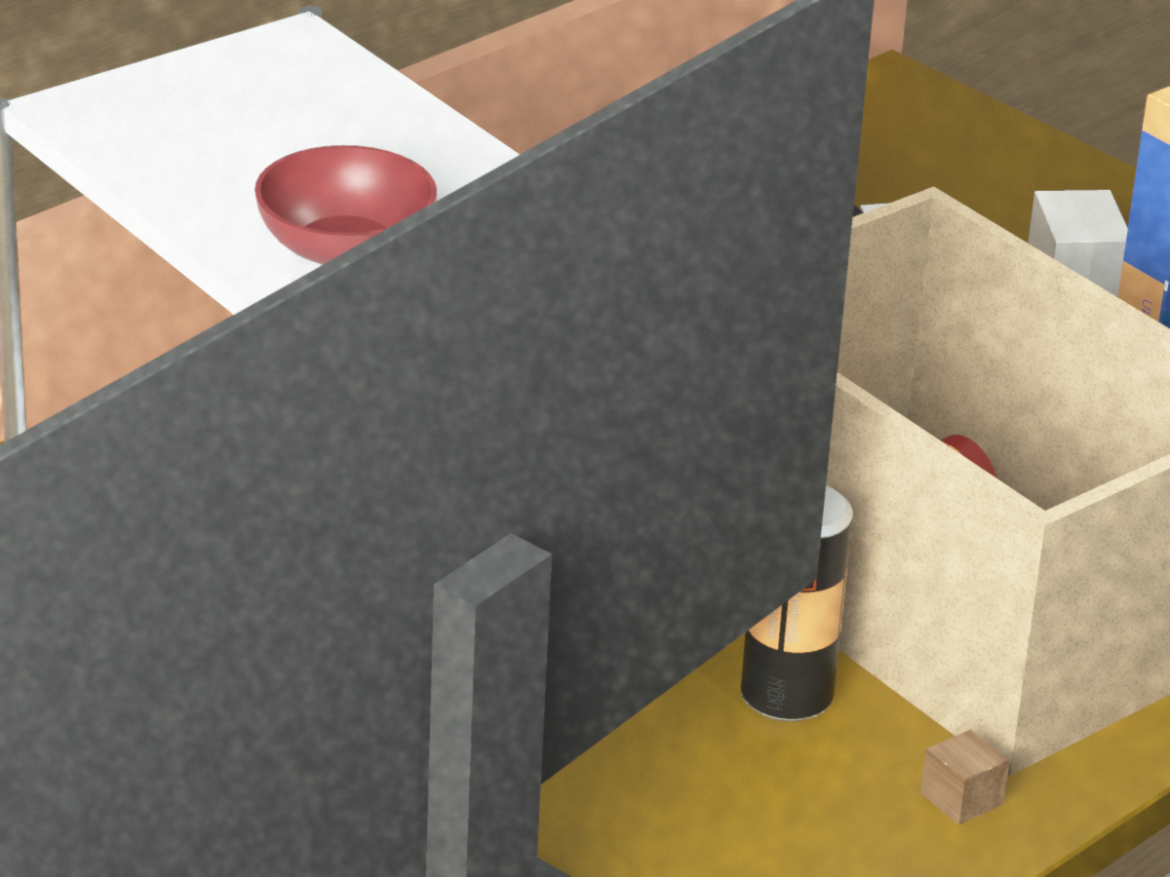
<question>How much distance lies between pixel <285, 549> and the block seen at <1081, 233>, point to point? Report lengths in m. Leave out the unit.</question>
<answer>1.00</answer>
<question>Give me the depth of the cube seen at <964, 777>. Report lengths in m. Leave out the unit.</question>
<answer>1.95</answer>
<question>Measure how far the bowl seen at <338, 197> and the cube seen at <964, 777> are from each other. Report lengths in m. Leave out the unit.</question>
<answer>0.46</answer>
